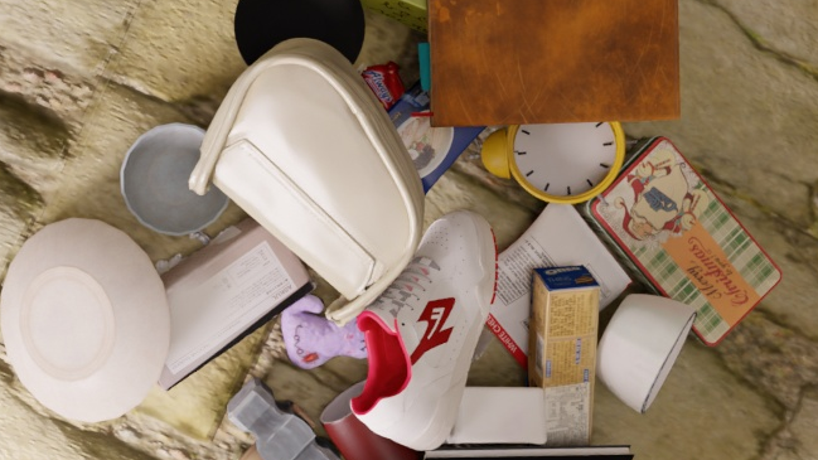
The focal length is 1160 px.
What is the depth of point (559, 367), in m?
1.114
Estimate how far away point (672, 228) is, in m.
1.158
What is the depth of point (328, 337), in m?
1.120
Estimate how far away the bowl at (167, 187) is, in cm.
110.5
